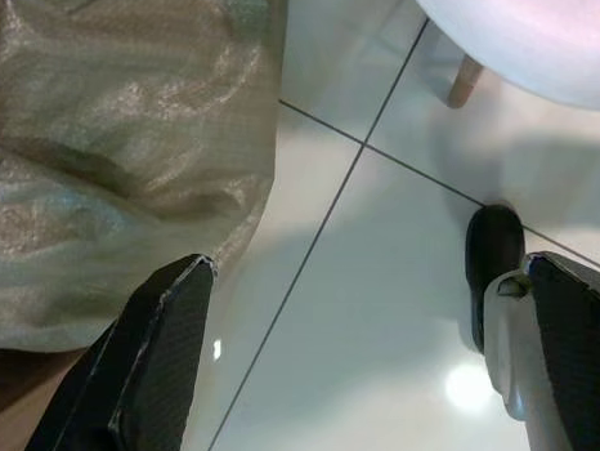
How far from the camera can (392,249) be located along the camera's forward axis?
2.062 feet

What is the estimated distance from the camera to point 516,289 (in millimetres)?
502

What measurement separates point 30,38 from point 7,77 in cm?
2.7

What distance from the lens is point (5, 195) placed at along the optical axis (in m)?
0.328

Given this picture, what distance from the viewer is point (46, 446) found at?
6.7cm

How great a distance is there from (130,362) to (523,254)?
22.98 inches

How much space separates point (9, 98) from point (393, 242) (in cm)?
43.2

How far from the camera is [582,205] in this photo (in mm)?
574

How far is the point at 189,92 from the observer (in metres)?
0.374

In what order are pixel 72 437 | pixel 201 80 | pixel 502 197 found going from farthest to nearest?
pixel 502 197
pixel 201 80
pixel 72 437

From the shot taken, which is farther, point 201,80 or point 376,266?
point 376,266

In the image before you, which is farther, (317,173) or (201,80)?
(317,173)

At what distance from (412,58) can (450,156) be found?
0.394 ft

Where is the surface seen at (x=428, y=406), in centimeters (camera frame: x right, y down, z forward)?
(16.0, 22.5, 64.5)

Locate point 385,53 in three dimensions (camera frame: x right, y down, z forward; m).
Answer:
(0.099, -0.199, 0.597)

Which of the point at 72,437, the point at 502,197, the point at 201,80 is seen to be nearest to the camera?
the point at 72,437

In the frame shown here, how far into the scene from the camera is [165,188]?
1.279ft

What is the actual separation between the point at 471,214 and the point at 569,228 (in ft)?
0.368

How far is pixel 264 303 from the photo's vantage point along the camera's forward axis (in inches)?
26.56

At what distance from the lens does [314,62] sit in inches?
24.33

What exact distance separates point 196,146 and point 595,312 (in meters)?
0.339

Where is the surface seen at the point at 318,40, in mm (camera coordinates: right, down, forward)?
(22, -218, 614)

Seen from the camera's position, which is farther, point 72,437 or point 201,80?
point 201,80
